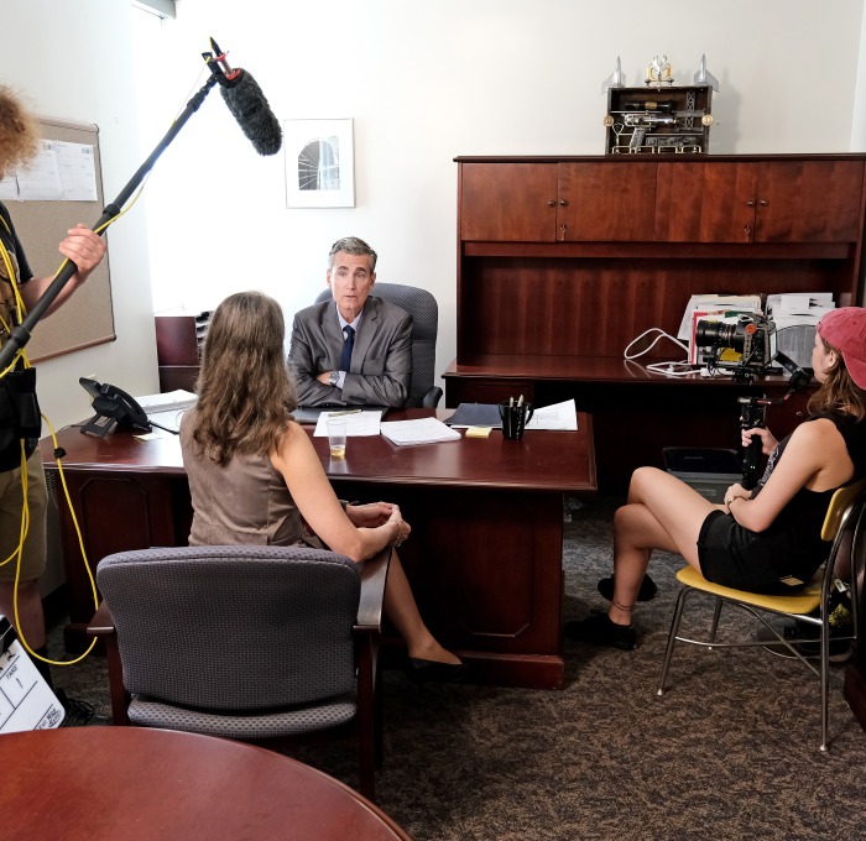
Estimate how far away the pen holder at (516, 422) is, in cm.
271.9
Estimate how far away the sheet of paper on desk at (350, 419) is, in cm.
293.8
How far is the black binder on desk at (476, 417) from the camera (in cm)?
297.1
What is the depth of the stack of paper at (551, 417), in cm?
295.1
